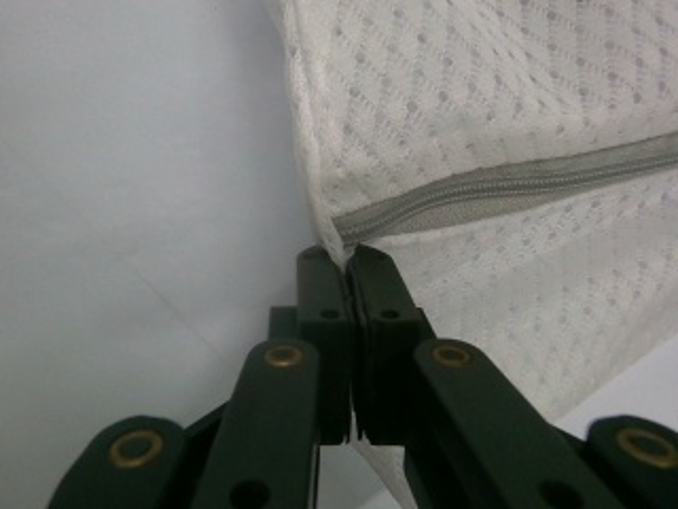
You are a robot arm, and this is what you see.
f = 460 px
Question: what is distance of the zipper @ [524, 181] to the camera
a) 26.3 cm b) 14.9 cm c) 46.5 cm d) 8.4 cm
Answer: b

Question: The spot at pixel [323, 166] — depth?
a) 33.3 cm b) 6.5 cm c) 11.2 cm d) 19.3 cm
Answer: c

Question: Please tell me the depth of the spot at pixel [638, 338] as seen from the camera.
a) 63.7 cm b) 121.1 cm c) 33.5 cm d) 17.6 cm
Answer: d

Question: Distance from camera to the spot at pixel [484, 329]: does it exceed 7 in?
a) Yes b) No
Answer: b

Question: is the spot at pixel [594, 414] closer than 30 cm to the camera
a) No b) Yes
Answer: b

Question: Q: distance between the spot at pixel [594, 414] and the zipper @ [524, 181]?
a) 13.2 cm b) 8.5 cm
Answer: b

